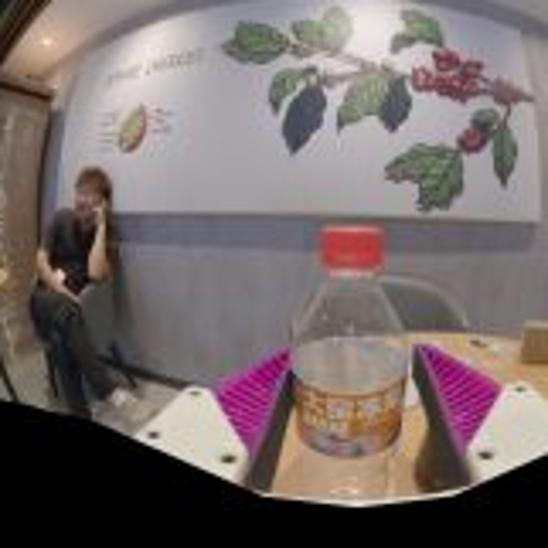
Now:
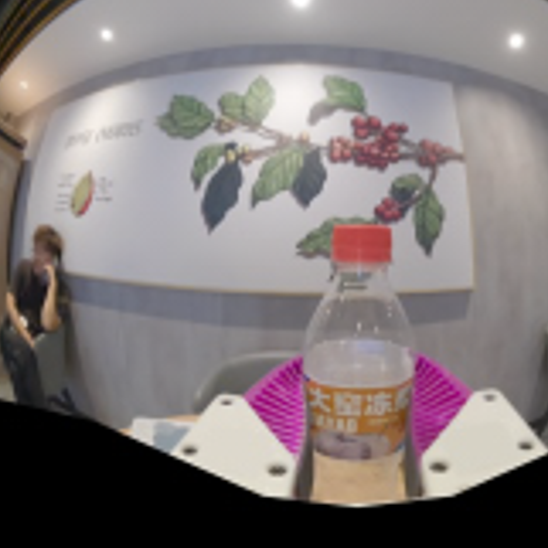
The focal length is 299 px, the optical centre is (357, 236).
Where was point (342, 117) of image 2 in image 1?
[422, 49]
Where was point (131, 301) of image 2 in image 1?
[197, 233]
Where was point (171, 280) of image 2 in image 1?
[249, 207]
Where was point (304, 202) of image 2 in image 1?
[391, 127]
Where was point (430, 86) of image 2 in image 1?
[500, 30]
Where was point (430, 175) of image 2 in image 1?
[505, 112]
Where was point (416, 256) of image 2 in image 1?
[494, 187]
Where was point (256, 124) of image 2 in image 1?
[337, 49]
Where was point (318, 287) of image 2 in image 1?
[406, 211]
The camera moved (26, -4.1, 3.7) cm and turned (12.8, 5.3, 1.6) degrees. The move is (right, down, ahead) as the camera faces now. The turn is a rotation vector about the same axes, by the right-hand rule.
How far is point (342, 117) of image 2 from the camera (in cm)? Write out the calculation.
Same point in image 1: (422, 49)
Lens distortion: too large to triangulate
Depth: about 143.0 cm
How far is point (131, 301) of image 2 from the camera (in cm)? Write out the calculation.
Same point in image 1: (197, 233)
Lens distortion: too large to triangulate
Depth: about 114.3 cm
